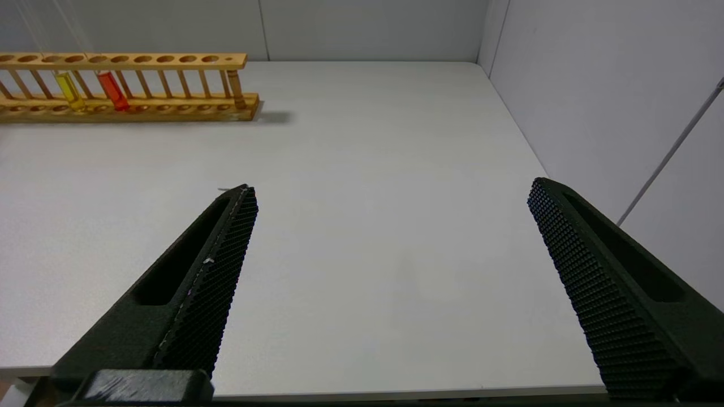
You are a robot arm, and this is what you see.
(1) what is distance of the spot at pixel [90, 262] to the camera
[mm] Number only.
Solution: 304
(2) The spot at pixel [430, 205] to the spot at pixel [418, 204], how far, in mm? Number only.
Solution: 14
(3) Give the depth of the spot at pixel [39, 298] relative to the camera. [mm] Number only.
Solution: 265
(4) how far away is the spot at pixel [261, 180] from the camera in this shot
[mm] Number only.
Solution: 449
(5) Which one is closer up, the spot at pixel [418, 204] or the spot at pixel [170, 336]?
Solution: spot at pixel [170, 336]
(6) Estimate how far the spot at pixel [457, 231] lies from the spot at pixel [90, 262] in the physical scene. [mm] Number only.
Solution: 347
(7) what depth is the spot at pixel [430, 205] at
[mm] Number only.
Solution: 439
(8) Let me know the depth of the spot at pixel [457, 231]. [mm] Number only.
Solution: 407
